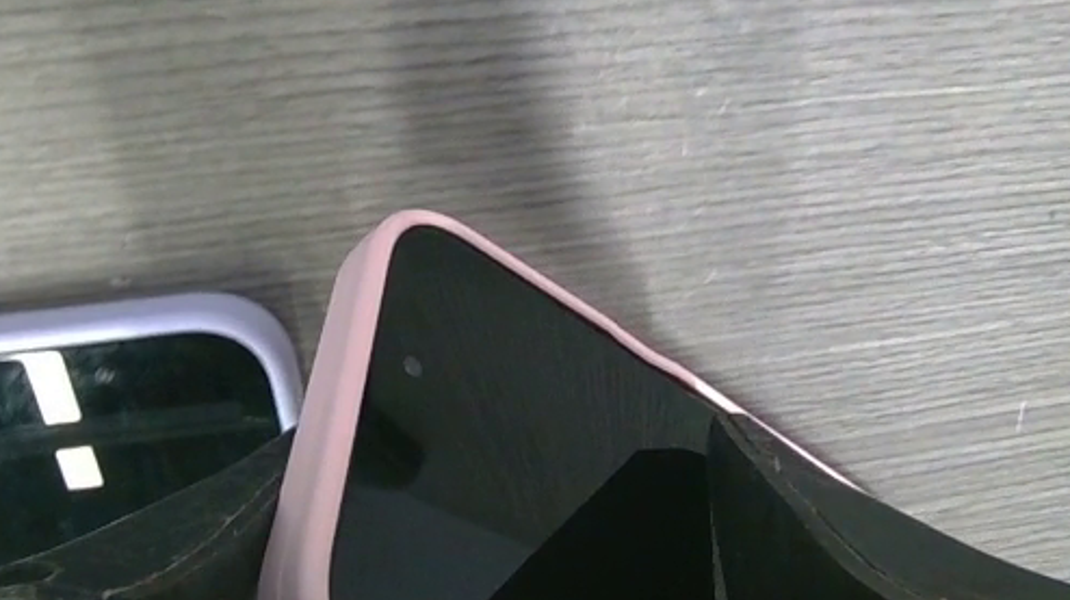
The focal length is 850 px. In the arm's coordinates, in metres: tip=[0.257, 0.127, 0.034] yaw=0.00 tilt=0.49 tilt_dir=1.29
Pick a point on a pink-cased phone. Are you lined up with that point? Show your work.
Pink-cased phone: at (425, 525)
Spot straight below the gripper: (535, 430)
Error right in the picture: about -0.019 m
Error up in the picture: about 0.011 m, ignoring height (the point only appears below the landing spot because of the viewpoint)
Picture right, in the arm's axes = (cos(yaw), sin(yaw)) = (cos(0.00), sin(0.00)) = (1.000, 0.000)
Picture up, in the arm's axes = (-sin(yaw), cos(yaw)) = (0.000, 1.000)
Move = error right * picture right + error up * picture up = -0.019 * (1.000, 0.000) + 0.011 * (0.000, 1.000) = (-0.019, 0.011) m
New position = tip + move = (0.257, 0.127) + (-0.019, 0.011) = (0.238, 0.138) m
Distance to move = sqrt((-0.019)^2 + 0.011^2) = 0.022 m
Lined up (within 0.02 m)? 0.022 >= 0.02, so no
